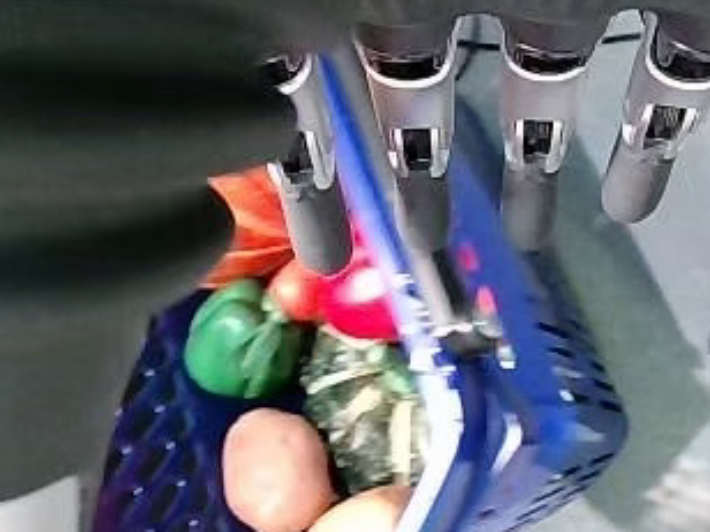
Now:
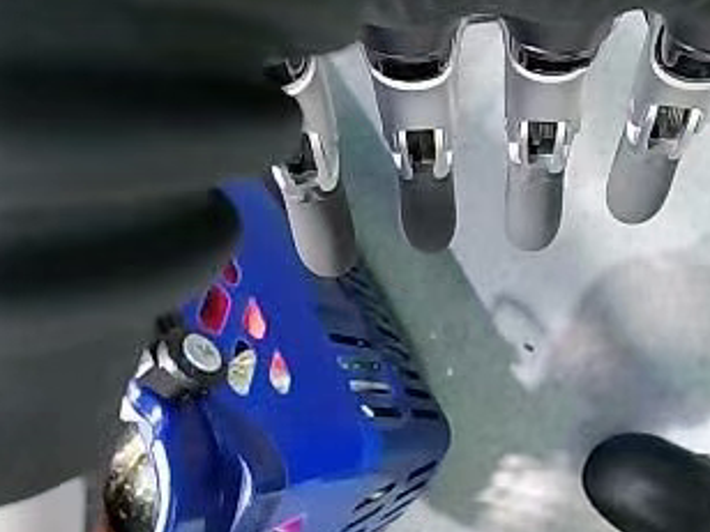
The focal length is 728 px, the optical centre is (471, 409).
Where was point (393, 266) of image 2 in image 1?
[581, 264]
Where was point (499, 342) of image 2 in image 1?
[682, 345]
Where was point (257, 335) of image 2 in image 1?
[491, 315]
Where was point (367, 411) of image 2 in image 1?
[566, 395]
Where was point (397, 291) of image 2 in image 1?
[588, 288]
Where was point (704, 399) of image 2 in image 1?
out of view
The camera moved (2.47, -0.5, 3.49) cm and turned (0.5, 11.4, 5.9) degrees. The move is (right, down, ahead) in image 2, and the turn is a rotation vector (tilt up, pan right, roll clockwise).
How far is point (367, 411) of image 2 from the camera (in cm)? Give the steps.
Match in image 1: (566, 395)
Lens distortion: small
With the camera's turn undone = (566, 395) rotated by (-0.5, -11.4, -5.9) degrees = (419, 399)
Parallax in x = 419 - 367 = 52 px
Pixels from centre = 419 - 471 = -52 px
Depth = (focal length * move right - pixels from centre * move ahead) / parallax = (728 * 2.47 - (-52) * 3.49) / 52 = (1798.16 - (-181.48)) / 52 = 1979.64 / 52 = 38.1 cm
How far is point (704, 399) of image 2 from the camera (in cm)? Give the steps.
Match in image 1: out of view, so can't triangulate
Estimated depth ~ 54.7 cm
